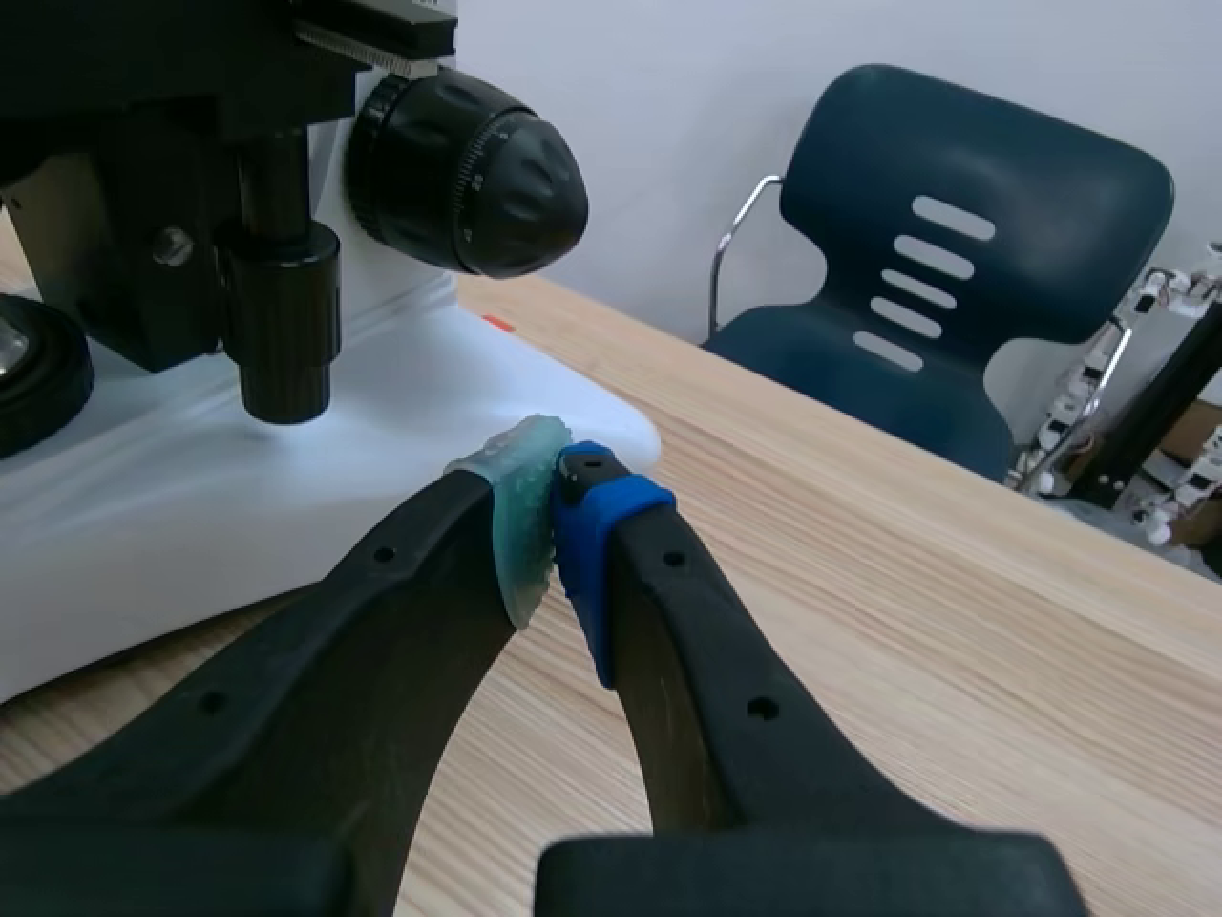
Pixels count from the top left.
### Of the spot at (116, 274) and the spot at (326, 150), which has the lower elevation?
It's the spot at (116, 274).

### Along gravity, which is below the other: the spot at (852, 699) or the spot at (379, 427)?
The spot at (852, 699) is lower.

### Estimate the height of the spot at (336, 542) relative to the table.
Its height is 1.2 in.

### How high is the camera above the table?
The camera is at 8.1 in.

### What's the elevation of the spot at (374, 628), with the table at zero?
It's 5.7 in up.

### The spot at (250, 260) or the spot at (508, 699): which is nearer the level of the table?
It's the spot at (508, 699).

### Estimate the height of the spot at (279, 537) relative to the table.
It's 1.6 in up.

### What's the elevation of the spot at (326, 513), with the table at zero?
It's 1.7 in up.

